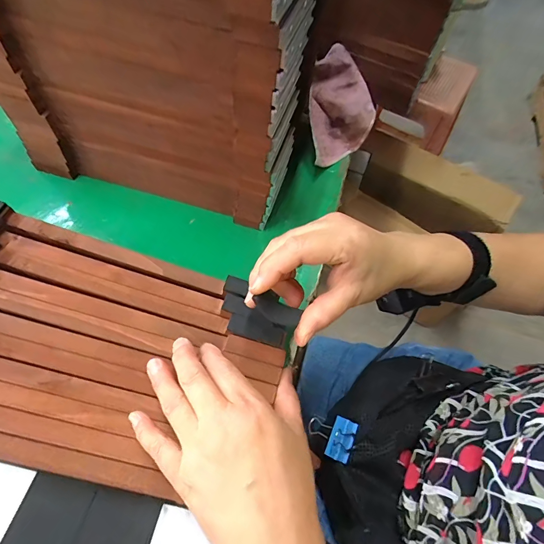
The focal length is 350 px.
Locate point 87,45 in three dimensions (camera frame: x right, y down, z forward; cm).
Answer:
(-15.8, -19.5, 30.0)

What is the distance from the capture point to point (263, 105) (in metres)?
0.285

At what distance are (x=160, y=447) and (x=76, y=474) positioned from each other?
0.064 m

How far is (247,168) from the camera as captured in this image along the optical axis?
348 millimetres

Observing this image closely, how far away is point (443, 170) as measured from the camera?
958 millimetres

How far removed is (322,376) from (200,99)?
36.0 centimetres

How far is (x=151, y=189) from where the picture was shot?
1.422 ft

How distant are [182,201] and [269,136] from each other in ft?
0.560

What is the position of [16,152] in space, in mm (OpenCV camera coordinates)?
(-339, -158, 463)

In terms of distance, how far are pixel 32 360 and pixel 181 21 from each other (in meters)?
0.281

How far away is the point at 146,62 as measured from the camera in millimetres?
296

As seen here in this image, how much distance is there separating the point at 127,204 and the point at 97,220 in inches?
1.55

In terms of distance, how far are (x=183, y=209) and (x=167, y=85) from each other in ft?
0.490

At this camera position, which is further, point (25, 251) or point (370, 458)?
point (370, 458)

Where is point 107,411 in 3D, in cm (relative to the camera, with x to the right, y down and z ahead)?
(-12.5, 10.6, 26.6)

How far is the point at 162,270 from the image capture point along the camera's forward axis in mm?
331

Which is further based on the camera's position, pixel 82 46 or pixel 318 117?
pixel 318 117

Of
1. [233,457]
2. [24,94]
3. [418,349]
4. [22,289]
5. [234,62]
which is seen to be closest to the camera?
[233,457]

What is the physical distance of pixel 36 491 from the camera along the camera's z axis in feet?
0.855

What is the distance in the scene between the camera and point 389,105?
584mm

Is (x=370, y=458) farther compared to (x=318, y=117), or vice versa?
(x=318, y=117)

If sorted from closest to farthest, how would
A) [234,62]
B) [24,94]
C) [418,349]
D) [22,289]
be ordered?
[234,62]
[22,289]
[24,94]
[418,349]

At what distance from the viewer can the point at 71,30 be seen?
29.3 cm
